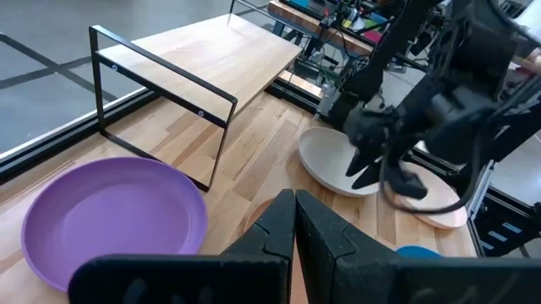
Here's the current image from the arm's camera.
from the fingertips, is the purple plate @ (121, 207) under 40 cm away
yes
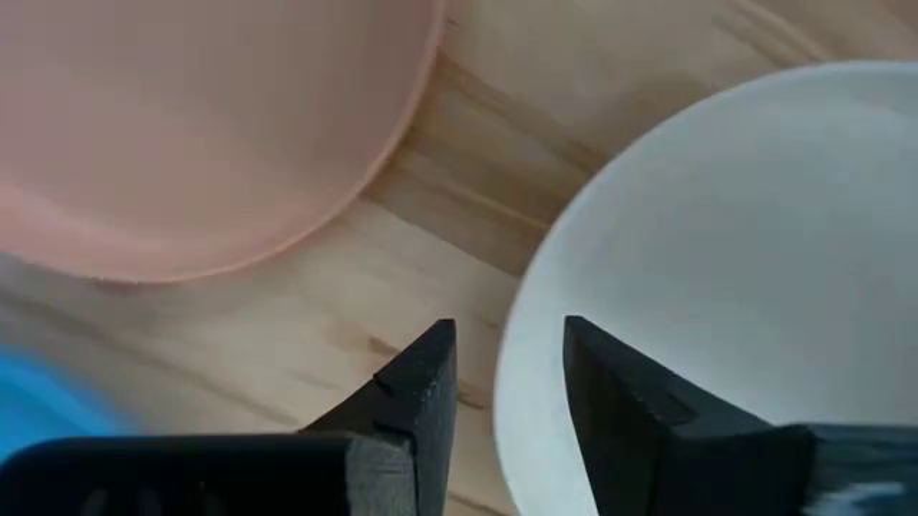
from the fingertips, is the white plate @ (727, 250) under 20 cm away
yes
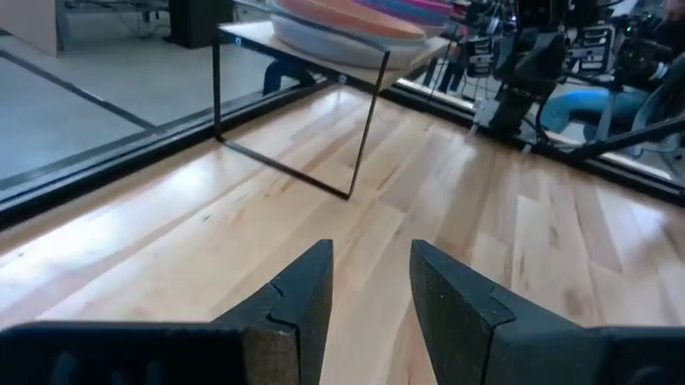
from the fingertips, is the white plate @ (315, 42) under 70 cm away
yes
